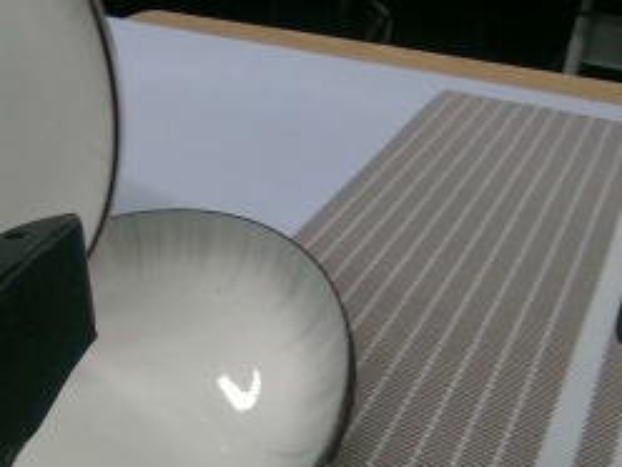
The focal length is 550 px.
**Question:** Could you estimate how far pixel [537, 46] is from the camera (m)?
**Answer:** 1.630

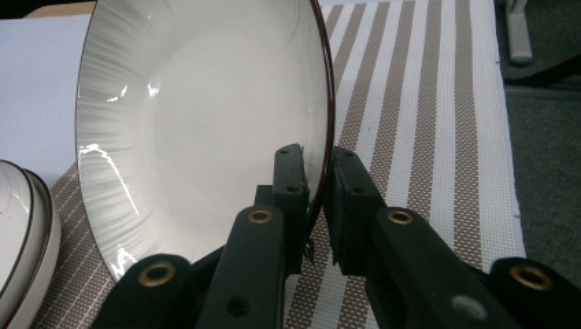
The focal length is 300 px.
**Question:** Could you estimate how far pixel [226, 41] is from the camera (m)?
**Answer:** 0.146

